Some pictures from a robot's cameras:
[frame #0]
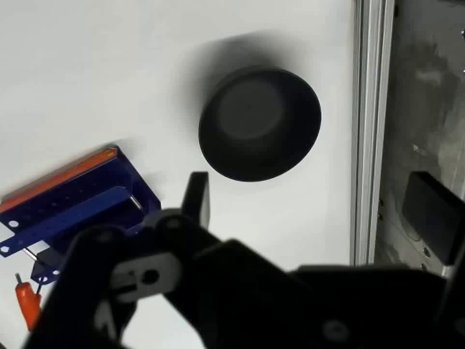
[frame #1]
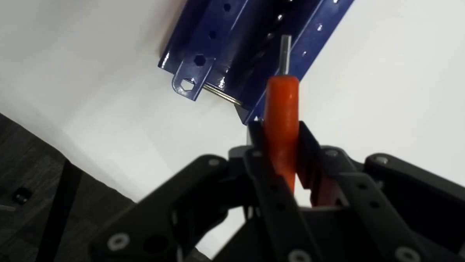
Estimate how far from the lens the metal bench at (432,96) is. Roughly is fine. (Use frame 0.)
42cm

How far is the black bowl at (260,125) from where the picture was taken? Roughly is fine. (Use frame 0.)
51cm

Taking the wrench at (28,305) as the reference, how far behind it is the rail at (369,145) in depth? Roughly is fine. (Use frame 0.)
9cm

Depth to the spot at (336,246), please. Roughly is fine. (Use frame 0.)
69cm

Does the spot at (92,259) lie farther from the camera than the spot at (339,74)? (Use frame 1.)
No

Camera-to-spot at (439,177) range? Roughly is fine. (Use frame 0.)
45cm

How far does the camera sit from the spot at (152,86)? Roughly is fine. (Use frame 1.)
29cm

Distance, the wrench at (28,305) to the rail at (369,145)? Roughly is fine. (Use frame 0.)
51cm

